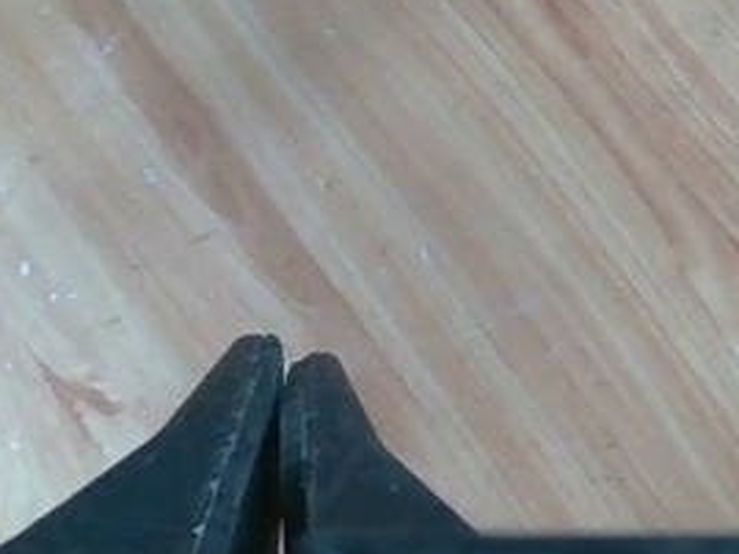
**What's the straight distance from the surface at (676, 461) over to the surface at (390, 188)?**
103 millimeters

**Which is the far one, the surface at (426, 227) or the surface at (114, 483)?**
The surface at (426, 227)

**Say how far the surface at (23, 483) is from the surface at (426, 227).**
123 millimeters

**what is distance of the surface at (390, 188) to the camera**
313 millimeters

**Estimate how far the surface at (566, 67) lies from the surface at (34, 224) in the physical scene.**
148 millimeters

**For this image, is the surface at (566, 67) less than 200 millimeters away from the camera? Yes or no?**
No

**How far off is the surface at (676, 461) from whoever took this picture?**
313 millimeters

